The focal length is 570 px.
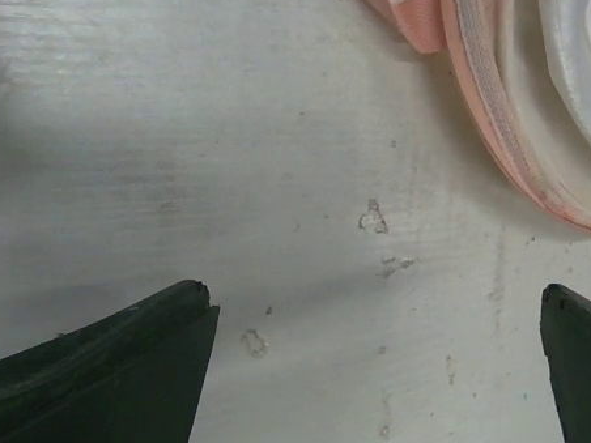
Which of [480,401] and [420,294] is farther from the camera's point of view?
[480,401]

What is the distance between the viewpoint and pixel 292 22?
179mm

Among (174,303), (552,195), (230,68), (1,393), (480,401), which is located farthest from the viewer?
(480,401)

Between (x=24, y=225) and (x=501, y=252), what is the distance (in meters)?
0.17

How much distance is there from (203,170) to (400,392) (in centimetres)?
11.8

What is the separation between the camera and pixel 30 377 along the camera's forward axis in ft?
0.30

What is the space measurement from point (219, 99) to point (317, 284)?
0.07 meters

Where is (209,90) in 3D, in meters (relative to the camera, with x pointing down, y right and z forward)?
(-0.038, -0.024, 0.173)

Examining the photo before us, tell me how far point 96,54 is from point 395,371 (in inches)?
5.93

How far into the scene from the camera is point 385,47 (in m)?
0.19

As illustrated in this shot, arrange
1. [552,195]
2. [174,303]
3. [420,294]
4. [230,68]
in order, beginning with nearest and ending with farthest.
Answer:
[174,303]
[230,68]
[552,195]
[420,294]

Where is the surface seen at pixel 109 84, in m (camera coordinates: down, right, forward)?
(-0.037, -0.049, 0.162)

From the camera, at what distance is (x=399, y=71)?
0.20 metres

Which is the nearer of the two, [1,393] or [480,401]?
[1,393]

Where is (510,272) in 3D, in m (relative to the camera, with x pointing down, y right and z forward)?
(0.022, 0.094, 0.236)

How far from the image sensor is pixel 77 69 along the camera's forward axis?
0.16 metres

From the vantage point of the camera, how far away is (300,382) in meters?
0.20

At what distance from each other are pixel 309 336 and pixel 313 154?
0.209ft

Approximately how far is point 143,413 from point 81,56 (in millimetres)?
95

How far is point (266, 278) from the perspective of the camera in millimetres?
191

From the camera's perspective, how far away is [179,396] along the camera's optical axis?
0.429ft

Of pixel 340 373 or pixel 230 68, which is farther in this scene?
pixel 340 373

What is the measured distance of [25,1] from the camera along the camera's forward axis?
0.499ft
